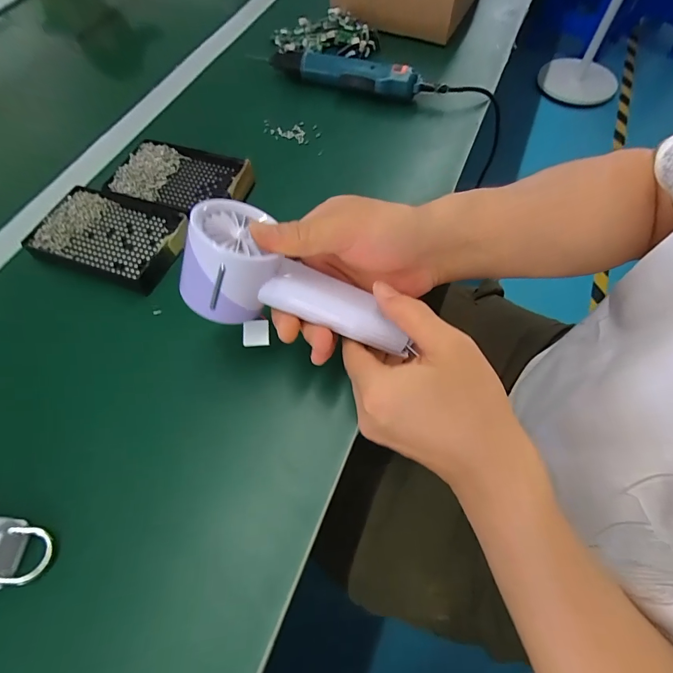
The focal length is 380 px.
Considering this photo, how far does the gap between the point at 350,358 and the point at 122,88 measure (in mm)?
1720

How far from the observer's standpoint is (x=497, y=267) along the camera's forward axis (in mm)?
311

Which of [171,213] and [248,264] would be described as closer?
[248,264]

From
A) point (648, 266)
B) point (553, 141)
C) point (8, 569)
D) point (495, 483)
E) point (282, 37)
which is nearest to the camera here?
point (495, 483)

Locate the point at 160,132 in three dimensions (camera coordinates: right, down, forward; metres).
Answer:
(-0.225, -0.260, 0.480)

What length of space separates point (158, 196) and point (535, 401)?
440mm

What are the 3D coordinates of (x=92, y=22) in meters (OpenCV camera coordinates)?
(-0.735, -0.944, 1.129)

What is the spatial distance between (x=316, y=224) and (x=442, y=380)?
12.7cm

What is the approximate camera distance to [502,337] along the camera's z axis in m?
0.484

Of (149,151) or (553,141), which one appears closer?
(149,151)

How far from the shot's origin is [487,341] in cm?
47.6

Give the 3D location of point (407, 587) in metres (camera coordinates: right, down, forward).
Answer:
(0.070, 0.246, 0.367)

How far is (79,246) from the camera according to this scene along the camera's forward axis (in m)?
0.371

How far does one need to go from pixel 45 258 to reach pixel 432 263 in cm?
37.0

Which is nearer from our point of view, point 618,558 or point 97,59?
point 618,558

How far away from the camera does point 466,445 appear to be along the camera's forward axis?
0.725 feet

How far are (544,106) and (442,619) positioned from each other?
2.098 meters

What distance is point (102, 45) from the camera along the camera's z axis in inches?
48.38

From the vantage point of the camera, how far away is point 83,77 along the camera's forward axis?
1312mm

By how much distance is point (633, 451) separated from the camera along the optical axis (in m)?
0.270

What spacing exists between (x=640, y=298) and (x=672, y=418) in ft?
0.353

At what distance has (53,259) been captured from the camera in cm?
36.5

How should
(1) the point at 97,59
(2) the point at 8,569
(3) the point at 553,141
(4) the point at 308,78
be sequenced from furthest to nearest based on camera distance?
1. (3) the point at 553,141
2. (1) the point at 97,59
3. (4) the point at 308,78
4. (2) the point at 8,569
